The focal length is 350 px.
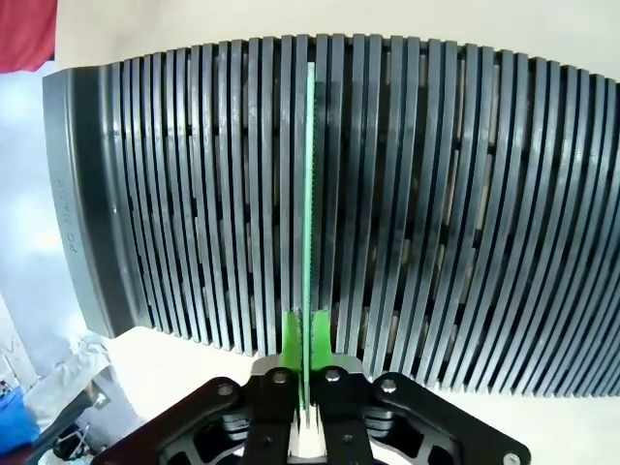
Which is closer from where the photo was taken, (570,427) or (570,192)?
(570,192)

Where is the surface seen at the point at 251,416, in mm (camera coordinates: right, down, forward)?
(-18, 54, 96)

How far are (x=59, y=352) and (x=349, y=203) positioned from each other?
276.9 cm

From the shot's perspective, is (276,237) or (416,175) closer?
(416,175)

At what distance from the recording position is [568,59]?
123 mm

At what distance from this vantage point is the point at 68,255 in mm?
192

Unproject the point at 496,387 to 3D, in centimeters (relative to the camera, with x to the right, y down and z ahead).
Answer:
(11.1, 8.8, 17.4)

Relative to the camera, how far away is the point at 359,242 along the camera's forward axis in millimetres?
165

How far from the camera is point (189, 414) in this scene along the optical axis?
0.087 metres

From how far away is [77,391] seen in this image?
168.3 centimetres

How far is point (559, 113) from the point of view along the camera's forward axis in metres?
0.120

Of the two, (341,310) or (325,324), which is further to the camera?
(341,310)

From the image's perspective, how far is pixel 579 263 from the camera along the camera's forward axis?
5.36 inches

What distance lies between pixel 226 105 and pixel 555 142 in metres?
0.154

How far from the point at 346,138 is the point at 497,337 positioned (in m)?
0.130

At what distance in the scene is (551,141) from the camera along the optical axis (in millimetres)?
123

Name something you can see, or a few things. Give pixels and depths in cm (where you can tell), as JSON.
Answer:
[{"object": "PCB", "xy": [310, 185]}, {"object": "rack", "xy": [465, 223], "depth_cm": 14.8}]

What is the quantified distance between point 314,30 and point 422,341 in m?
0.172
